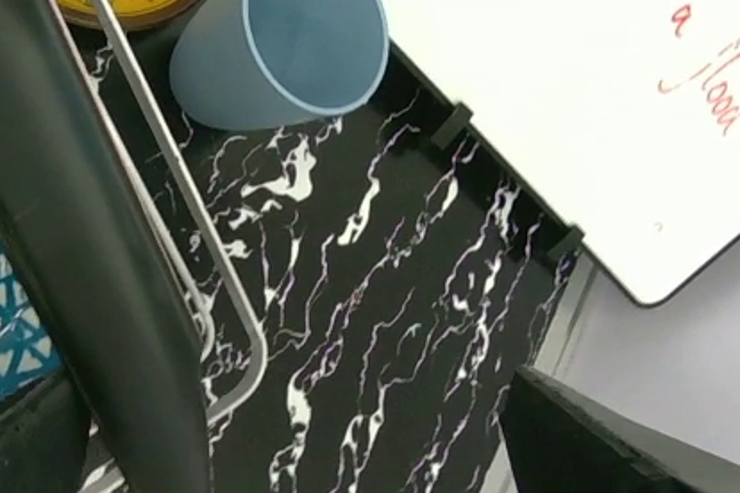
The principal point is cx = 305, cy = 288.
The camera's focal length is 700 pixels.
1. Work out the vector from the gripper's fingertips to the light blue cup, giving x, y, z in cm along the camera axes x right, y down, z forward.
(-1.5, -15.1, 20.9)
